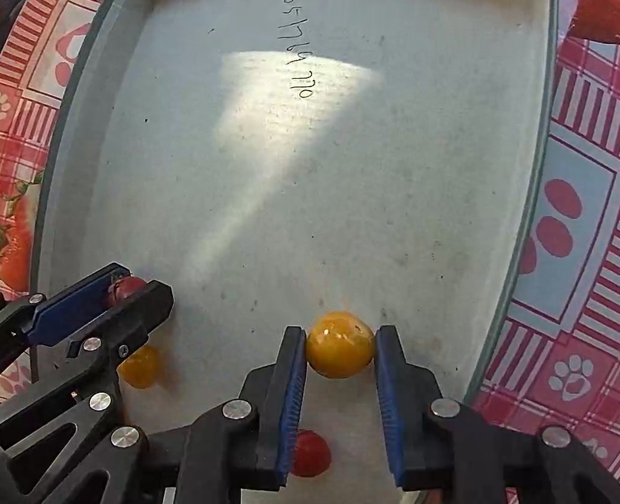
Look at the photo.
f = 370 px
Input: By what amount is the round yellow cherry tomato at x=340, y=343 deeper than the spot at x=411, y=400, in centimeters? Digits only.
Output: 2.9
Input: What depth does the camera see the small red tomato at x=310, y=452 at, in centimeters? Digits only.
Output: 12.8
Input: I'm wondering how far the small red tomato at x=310, y=452 is from the round yellow cherry tomato at x=340, y=343. Give it in centimeters. Digits only.
Output: 5.1
Input: Compared with the spot at x=479, y=430, is the spot at x=281, y=139 closer to the camera?
Output: no
Input: closer to camera: the spot at x=366, y=293 or the spot at x=143, y=368?
Output: spot at x=366, y=293
Input: Give the depth of the spot at x=490, y=305 relative to the camera. Give it in centimeters. Digits only.
Output: 11.7
Input: At what distance from the camera does the spot at x=325, y=274 appear, in centimeters? Digits only.
Output: 13.7
Input: How far do you reckon the spot at x=479, y=430 is from the spot at x=366, y=293, in centimeters? Digits only.
Output: 7.0
